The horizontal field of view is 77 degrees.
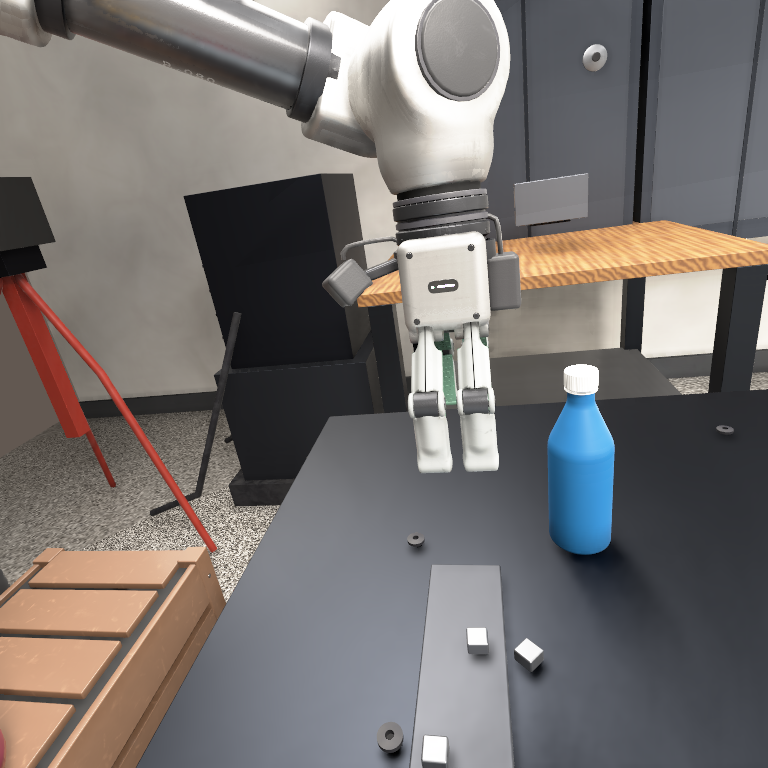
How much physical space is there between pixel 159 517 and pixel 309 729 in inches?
83.68

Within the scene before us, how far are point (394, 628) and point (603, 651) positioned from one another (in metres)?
0.202

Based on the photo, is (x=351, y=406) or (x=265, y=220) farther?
(x=351, y=406)

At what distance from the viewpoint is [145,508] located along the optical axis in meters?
2.368

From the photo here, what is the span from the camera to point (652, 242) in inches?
65.29

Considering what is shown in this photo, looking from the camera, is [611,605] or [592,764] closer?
[592,764]

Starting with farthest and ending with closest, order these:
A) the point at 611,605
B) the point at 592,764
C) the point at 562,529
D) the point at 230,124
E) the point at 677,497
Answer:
the point at 230,124 → the point at 677,497 → the point at 562,529 → the point at 611,605 → the point at 592,764

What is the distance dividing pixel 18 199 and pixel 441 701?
196.5cm

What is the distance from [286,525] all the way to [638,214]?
83.65 inches

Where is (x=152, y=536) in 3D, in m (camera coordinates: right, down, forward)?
(-1.025, 0.675, 2.149)

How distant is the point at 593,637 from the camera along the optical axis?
46.8 centimetres

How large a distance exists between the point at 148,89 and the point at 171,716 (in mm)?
3155

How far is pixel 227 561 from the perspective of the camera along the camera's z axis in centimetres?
192.5

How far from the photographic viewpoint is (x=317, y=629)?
52.2 centimetres

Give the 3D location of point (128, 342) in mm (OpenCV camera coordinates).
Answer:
(-1760, -286, 3342)

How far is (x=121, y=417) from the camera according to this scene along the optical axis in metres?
3.542

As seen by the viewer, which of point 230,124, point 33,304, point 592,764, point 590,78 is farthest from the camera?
point 230,124

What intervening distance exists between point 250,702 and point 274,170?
9.164 feet

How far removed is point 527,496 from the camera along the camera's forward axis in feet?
2.231

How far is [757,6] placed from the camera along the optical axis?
177.5 cm

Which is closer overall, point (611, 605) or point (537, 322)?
point (611, 605)

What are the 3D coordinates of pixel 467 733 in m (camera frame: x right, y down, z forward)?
(0.068, 0.283, 0.392)

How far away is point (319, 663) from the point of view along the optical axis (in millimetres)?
484
